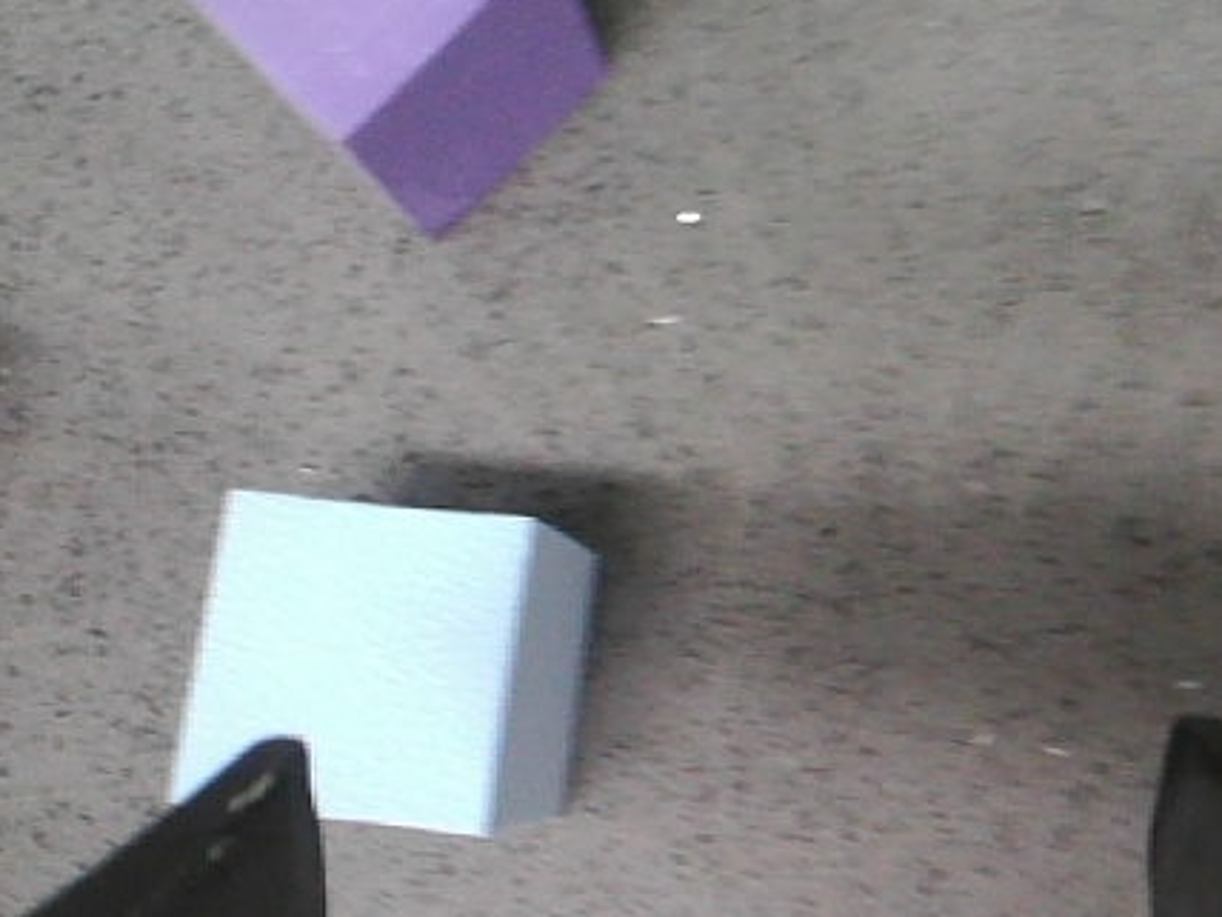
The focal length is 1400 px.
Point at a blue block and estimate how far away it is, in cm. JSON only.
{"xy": [398, 638], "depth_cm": 24.1}
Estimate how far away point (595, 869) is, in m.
0.31
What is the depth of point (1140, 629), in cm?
30.8
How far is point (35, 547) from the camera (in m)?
0.34
